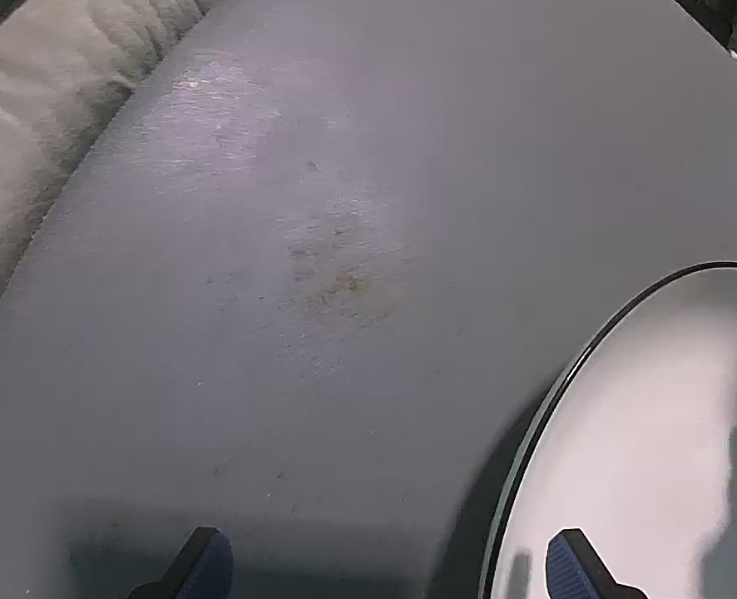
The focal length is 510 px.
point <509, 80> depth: 6.0 in
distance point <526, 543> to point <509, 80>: 5.5 in
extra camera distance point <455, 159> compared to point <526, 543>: 1.0 in
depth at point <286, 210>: 5.2 in
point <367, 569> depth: 4.8 in
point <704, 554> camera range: 5.3 in
